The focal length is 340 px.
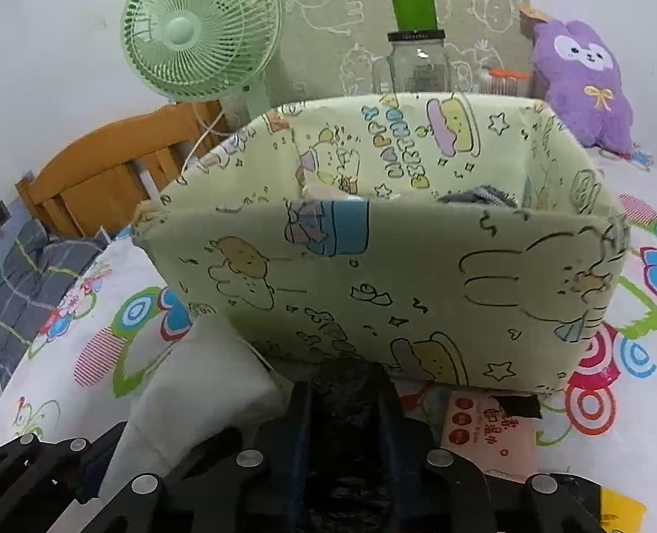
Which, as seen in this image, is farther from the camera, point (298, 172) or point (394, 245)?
point (298, 172)

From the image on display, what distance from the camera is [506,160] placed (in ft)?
0.639

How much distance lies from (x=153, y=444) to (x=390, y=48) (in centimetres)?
57.0

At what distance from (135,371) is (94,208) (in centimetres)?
87.1

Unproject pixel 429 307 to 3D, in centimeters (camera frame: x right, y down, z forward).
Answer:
(3.5, 1.4, 11.4)

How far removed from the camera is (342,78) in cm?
51.7

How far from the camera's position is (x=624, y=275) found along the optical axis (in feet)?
0.554

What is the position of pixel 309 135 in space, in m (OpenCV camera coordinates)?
(-0.014, -0.098, 0.242)

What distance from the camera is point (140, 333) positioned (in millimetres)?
231

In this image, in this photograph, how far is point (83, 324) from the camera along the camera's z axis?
0.857 ft

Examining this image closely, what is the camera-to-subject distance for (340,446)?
101 mm

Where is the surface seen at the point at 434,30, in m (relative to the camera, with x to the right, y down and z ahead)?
(0.121, -0.288, 0.326)

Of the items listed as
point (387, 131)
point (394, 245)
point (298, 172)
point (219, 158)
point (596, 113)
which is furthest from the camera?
point (596, 113)

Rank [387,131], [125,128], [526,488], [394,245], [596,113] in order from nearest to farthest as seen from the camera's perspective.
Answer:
1. [526,488]
2. [394,245]
3. [387,131]
4. [596,113]
5. [125,128]

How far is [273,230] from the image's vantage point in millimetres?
111

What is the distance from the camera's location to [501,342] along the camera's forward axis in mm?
113

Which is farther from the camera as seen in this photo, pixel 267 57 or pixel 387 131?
pixel 267 57

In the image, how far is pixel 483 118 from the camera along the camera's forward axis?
189mm

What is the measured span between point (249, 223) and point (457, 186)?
0.163 metres

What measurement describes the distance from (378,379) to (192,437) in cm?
6.7

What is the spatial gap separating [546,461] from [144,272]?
34.1 cm

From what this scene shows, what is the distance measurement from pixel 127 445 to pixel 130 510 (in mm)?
45

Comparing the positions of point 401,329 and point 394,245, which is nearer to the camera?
point 394,245
